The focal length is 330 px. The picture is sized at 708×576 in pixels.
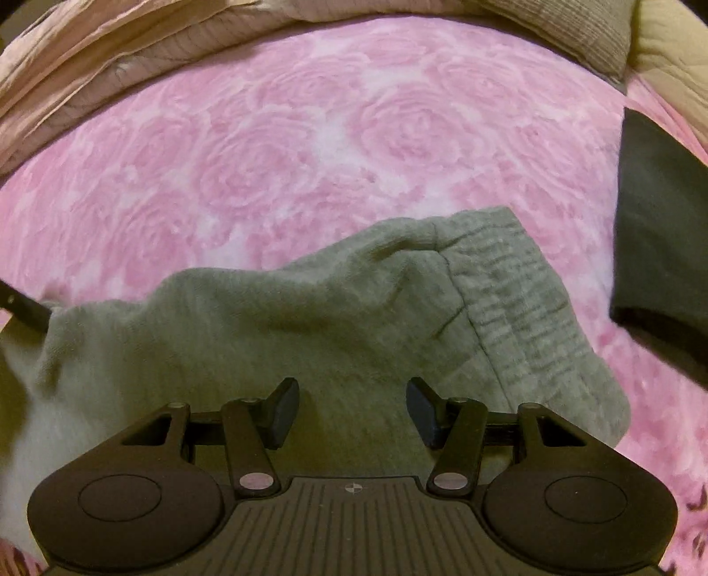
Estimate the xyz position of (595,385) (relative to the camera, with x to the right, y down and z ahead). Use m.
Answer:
(0.110, 0.035, 0.111)

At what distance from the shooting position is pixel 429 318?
0.436ft

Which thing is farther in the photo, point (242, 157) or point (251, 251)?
point (242, 157)

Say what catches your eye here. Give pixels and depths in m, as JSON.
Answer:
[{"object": "pink rose-patterned plush blanket", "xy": [310, 133], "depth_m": 0.258}]

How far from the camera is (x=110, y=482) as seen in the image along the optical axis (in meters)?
0.046

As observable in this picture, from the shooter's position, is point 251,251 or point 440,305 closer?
point 440,305

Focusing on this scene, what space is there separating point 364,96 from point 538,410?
301 millimetres

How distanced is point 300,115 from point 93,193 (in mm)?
251

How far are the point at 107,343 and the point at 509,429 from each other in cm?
19.5

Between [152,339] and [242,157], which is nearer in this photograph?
[152,339]

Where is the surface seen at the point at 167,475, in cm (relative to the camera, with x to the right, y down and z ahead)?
(-3.6, 3.5, 5.4)

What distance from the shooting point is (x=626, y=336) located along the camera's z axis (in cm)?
16.0

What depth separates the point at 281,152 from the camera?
0.833 feet

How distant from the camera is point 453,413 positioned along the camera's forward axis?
9.2cm

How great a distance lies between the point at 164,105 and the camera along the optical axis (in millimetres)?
322

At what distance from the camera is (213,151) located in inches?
10.55

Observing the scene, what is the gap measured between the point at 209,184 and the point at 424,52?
0.953ft

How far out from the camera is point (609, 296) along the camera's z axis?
0.172 m
